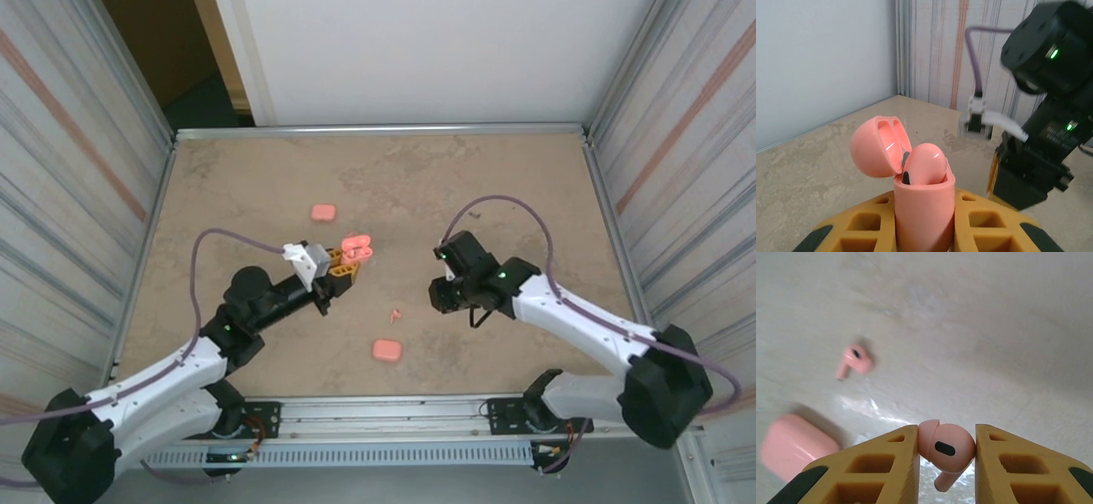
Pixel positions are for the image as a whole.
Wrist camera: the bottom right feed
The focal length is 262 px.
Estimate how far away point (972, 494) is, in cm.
17.9
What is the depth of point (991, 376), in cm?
17.6
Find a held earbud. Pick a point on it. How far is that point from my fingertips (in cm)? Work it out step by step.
Where the fingertips would meet: pixel (948, 437), depth ≈ 9.4 cm
Held earbud: pixel (947, 445), depth ≈ 8.2 cm
Forward = object depth - fingertip depth = 8.2 - 9.4 = -1.2 cm
Right of the fingertips ≈ -0.1 cm
Down from the fingertips ≈ -0.1 cm
Distance = sqrt(forward^2 + right^2 + down^2) = sqrt((-1.2)^2 + (-0.1)^2 + (-0.1)^2) = 1.2 cm
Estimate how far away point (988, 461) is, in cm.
6.7
